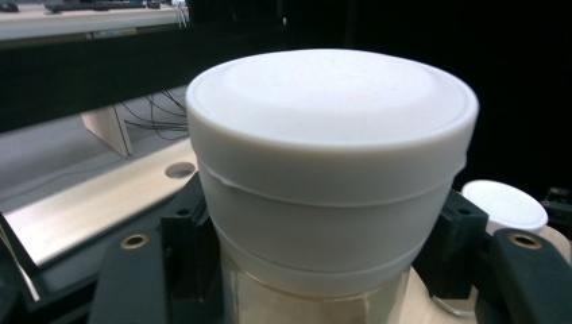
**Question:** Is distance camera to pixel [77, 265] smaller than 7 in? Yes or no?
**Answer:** no

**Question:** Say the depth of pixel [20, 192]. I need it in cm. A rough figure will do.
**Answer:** 137 cm

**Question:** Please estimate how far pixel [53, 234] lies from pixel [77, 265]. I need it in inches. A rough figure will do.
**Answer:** 3 in

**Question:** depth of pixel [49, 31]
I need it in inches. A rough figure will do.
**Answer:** 47 in

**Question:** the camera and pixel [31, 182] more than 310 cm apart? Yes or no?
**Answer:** no

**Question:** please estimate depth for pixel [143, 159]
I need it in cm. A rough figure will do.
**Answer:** 50 cm

